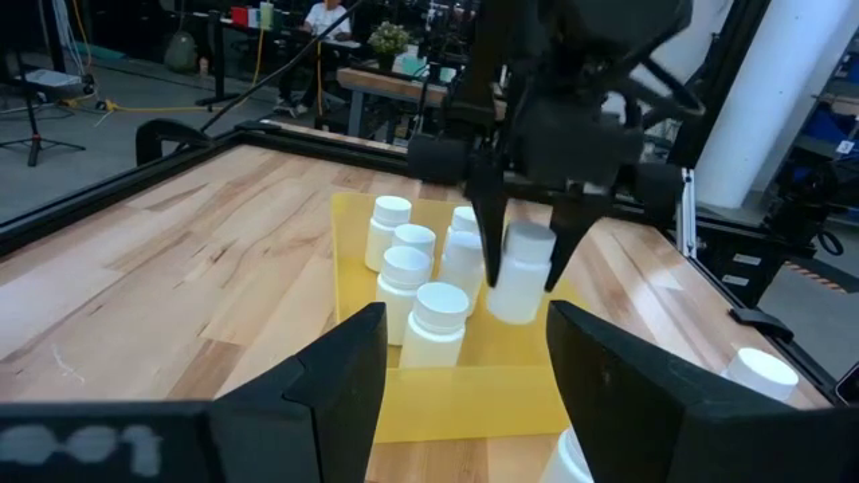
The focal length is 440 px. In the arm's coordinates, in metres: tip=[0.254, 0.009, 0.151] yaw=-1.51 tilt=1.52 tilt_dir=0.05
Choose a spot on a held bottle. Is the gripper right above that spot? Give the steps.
Held bottle: pixel (521, 274)
Where the gripper would land: below the picture
Gap right in the picture ≈ 0.067 m
Gap up in the picture ≈ 0.187 m
Picture right, in the arm's axes = (cos(yaw), sin(yaw)) = (cos(-1.51), sin(-1.51)) = (0.061, -0.998)
Picture up, in the arm's axes = (-sin(yaw), cos(yaw)) = (0.998, 0.061)
Move = gap right × picture right + gap up × picture up = 0.067 × (0.061, -0.998) + 0.187 × (0.998, 0.061) = (0.191, -0.055) m
Goal = tip + move = (0.254, 0.009) + (0.191, -0.055) = (0.445, -0.046) m
Distance to move = √(0.191² + (-0.055)²) = 0.199 m
Lined up (within 0.02 m)? 0.199 ≥ 0.02, so no
